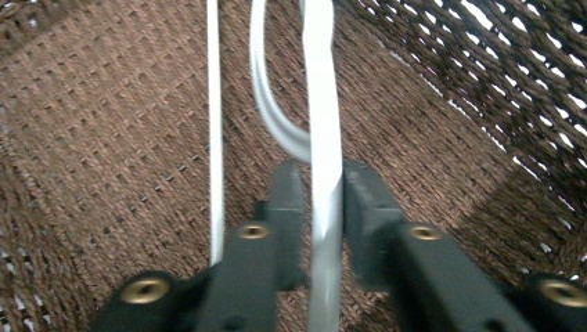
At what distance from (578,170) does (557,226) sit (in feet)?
0.12

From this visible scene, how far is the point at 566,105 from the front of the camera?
0.457 ft

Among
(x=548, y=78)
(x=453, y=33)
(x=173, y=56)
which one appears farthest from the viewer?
(x=173, y=56)

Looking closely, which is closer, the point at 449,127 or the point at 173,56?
the point at 449,127

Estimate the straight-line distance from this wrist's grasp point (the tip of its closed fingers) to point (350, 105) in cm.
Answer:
10.5

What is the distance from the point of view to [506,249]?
0.18 meters

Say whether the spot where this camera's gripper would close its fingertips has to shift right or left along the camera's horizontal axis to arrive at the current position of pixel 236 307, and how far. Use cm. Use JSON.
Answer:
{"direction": "left", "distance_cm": 1.9}

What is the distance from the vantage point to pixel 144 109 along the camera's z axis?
0.21 meters

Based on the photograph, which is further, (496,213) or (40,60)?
(40,60)

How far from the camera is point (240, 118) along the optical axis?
205mm

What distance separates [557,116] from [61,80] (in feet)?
1.02

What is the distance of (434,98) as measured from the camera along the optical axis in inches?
7.82

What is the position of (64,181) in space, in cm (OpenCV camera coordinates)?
(-15.4, 1.1, 20.0)

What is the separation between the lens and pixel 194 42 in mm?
220

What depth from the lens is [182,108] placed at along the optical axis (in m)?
0.21

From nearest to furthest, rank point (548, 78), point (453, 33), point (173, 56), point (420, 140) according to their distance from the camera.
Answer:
1. point (548, 78)
2. point (453, 33)
3. point (420, 140)
4. point (173, 56)

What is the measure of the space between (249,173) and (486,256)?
15.2 cm

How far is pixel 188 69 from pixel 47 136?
0.11 metres

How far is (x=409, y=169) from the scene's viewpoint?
0.626ft

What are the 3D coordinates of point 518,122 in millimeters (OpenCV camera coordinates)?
(126, -25, 167)

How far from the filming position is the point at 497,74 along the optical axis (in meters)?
0.16

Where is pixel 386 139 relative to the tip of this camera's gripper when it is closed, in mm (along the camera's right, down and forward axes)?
(51, -25, 82)

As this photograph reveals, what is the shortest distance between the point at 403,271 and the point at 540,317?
0.02 metres

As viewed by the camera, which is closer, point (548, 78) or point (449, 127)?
point (548, 78)

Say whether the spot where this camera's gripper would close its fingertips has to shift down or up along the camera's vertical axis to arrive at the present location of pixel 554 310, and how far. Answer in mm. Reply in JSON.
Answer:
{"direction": "down", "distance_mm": 18}

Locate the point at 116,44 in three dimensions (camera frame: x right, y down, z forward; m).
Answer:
(-0.132, -0.091, 0.223)

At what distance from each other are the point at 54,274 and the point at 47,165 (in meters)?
0.07
